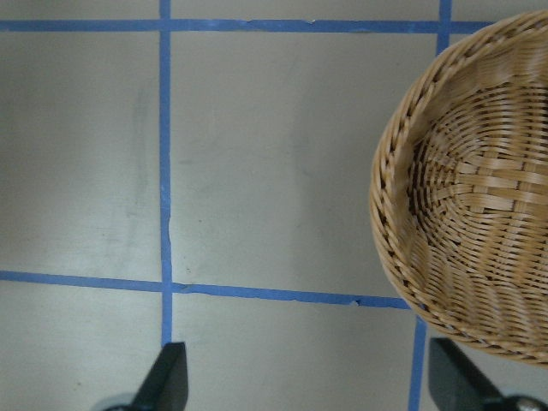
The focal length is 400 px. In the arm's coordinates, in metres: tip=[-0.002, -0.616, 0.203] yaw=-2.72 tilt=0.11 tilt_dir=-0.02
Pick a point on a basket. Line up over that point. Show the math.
Basket: at (459, 193)
Going straight down, the gripper lands at: (312, 254)
Error right in the image ~ 0.122 m
Error up in the image ~ 0.055 m
Image right, in the arm's axes = (cos(yaw), sin(yaw)) = (cos(-2.72), sin(-2.72)) = (-0.912, -0.409)
Image up, in the arm's axes = (-sin(yaw), cos(yaw)) = (0.409, -0.912)
Move = error right * image right + error up * image up = 0.122 * (-0.912, -0.409) + 0.055 * (0.409, -0.912) = (-0.089, -0.100) m
New position = tip + move = (-0.002, -0.616) + (-0.089, -0.100) = (-0.091, -0.716) m
Distance to move = sqrt((-0.089)**2 + (-0.100)**2) = 0.134 m
Already lined up (within 0.02 m)? 0.134 >= 0.02, so no
